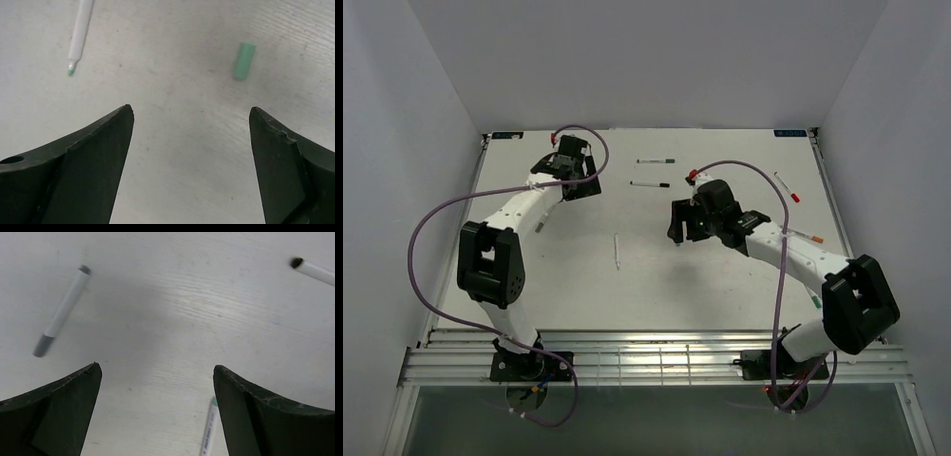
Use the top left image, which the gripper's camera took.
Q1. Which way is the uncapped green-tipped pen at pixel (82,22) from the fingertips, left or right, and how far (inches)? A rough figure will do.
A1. The TCP must translate sideways to align with the uncapped green-tipped pen at pixel (82,22), by 5in left.

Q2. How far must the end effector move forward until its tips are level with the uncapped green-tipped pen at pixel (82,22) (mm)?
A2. For the fingertips to be even with the uncapped green-tipped pen at pixel (82,22), the arm must advance 143mm.

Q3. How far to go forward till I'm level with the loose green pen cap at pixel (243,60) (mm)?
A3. Looking down the gripper's axis, the fingertips are behind the loose green pen cap at pixel (243,60) by 82mm.

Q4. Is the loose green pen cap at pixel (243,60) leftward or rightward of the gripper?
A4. Horizontally, the loose green pen cap at pixel (243,60) is offset from the gripper to the right.

